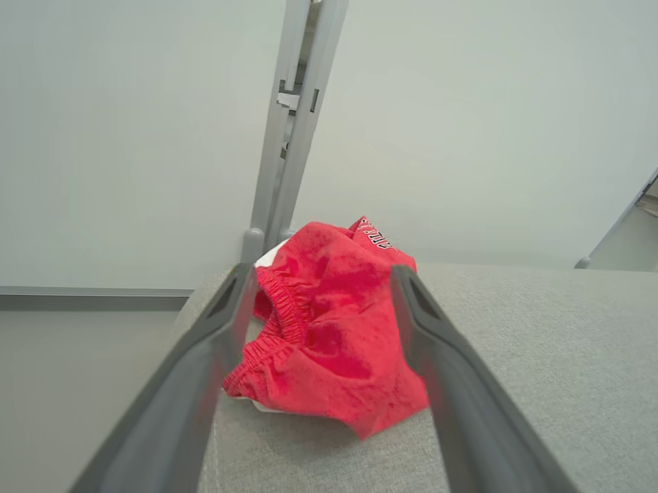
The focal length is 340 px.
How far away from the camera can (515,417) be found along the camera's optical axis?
6.0cm

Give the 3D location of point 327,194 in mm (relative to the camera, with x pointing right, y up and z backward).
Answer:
(-2, 104, -674)

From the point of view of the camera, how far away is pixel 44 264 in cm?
58.3

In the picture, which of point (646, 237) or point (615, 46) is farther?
point (646, 237)

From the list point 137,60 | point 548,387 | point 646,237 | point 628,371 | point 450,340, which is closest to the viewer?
point 450,340

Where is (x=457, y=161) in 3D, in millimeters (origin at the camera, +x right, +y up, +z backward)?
(265, 174, -716)

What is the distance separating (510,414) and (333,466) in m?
0.18

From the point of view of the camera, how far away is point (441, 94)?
2.066 feet

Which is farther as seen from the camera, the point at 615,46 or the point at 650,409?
the point at 615,46

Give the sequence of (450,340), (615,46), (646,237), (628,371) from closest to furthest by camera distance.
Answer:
(450,340) < (628,371) < (615,46) < (646,237)

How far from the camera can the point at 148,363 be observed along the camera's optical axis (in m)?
0.61

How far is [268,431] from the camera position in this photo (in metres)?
0.22

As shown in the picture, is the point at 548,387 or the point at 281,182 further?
the point at 281,182

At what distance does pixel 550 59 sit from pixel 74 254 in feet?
3.12

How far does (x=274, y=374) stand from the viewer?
0.19m

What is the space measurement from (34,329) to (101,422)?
0.859 ft

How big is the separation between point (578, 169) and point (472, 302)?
0.65 m

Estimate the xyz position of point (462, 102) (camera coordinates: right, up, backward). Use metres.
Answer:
(0.248, 0.267, -0.648)

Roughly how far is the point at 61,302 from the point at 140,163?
383 millimetres

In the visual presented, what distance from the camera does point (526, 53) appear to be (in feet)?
2.06

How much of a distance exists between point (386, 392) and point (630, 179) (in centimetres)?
106.0

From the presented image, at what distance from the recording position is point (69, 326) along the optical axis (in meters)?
0.63

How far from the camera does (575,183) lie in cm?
84.2
